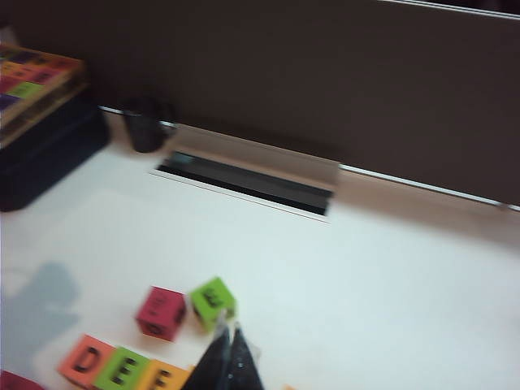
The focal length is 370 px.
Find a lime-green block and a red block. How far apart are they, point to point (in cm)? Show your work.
Lime-green block: at (212, 296), depth ≈ 52.7 cm
Red block: at (159, 317), depth ≈ 50.4 cm
Difference across the image ≈ 7.1 cm
Depth difference = 52.7 - 50.4 = 2.3 cm
Distance = √(difference across the image² + depth difference²) = √(7.1² + 2.3²) = 7.5 cm
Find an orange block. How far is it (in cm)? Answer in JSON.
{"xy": [87, 357], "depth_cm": 46.4}
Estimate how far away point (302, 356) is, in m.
0.521
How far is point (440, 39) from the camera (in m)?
0.535
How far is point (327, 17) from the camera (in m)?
0.567
